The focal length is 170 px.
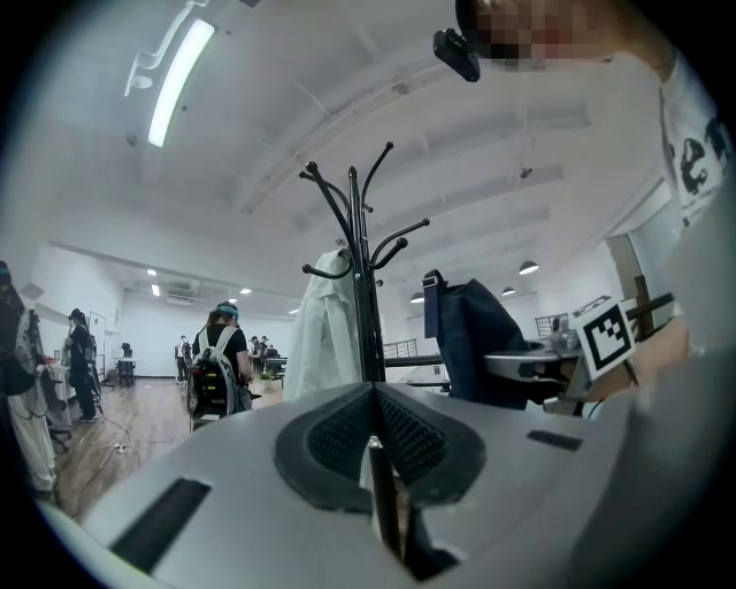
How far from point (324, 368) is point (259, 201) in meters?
3.015

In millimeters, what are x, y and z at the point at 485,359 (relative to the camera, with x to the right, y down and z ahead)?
(156, 88, 200)

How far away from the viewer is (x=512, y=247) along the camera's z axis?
170.02 inches

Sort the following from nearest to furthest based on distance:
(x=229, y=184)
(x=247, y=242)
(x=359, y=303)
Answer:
(x=359, y=303)
(x=229, y=184)
(x=247, y=242)

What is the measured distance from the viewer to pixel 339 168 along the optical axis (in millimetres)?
2162

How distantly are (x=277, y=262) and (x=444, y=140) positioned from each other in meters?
3.345

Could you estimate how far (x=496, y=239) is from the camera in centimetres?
408.7

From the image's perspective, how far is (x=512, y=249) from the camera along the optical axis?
14.336 ft

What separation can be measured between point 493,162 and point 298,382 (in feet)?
11.942

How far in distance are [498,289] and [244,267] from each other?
7650 mm

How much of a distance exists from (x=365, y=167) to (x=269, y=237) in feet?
6.817

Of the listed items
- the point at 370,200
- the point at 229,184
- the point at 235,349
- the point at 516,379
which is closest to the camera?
the point at 516,379

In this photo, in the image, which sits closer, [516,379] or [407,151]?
[516,379]

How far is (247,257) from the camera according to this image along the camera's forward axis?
99.00 inches

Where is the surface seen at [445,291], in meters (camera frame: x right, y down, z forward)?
(0.113, -0.003, 0.244)

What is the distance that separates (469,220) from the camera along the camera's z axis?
3.517 m

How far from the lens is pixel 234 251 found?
2.315m

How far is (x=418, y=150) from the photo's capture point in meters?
2.001

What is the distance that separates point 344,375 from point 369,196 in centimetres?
307.6

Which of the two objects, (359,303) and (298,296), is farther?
(298,296)

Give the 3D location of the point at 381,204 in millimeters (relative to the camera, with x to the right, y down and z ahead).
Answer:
(222, -1683, 3035)

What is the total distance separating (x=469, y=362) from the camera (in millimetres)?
184

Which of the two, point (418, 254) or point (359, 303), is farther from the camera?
point (418, 254)
